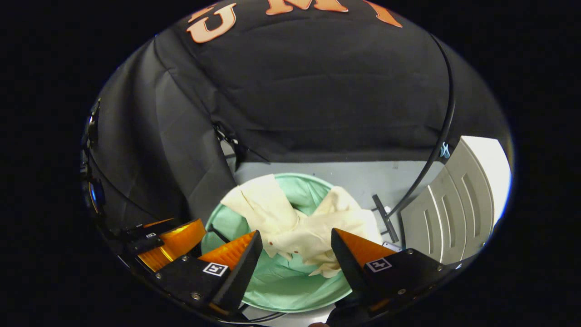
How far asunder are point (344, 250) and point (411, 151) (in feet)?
3.79

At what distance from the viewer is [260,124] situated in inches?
33.13

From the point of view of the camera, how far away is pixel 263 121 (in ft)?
2.69

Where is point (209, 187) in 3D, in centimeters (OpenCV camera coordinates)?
(-50.7, 14.2, 79.1)

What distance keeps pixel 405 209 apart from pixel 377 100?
2.213ft

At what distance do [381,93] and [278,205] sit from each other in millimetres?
761

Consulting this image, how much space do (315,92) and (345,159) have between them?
56.7cm

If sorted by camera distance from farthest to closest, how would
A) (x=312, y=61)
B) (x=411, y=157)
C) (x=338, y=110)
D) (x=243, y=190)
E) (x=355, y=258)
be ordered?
(x=411, y=157) > (x=338, y=110) > (x=312, y=61) > (x=243, y=190) > (x=355, y=258)

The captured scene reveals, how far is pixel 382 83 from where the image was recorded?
0.50 m

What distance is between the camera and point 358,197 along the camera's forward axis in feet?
2.75

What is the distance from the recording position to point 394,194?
0.79m

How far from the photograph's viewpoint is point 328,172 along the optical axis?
0.98 m

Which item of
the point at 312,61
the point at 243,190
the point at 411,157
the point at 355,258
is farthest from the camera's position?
the point at 411,157

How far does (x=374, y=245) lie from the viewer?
0.09 m

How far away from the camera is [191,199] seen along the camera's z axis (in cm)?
69.5

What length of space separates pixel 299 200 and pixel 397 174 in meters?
0.88

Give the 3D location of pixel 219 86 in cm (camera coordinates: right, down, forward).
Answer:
(-40.7, -51.4, 62.3)

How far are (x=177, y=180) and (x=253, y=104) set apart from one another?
646 millimetres

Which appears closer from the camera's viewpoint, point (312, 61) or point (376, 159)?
point (312, 61)

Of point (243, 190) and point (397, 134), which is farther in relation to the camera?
point (397, 134)

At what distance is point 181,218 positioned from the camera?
0.62 metres

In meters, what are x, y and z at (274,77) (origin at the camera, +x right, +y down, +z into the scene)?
(-0.082, -0.493, 0.576)

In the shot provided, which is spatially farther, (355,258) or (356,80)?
(356,80)
